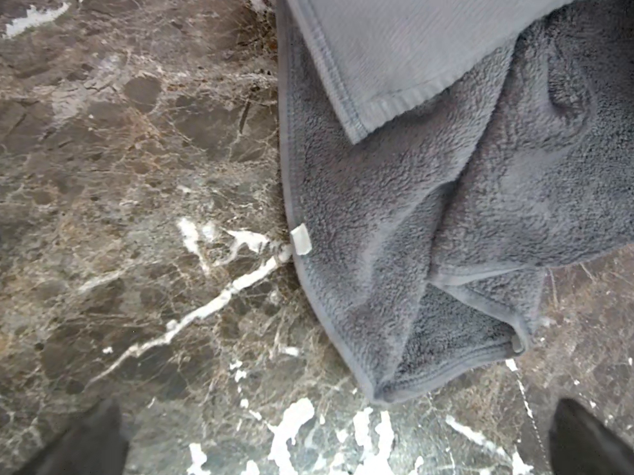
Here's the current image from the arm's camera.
1. Which horizontal direction in the frame should the gripper slide to get away from the cloth at column 531, row 55?
left
2. Which vertical image direction gets the gripper out of the way of the cloth at column 531, row 55?
down
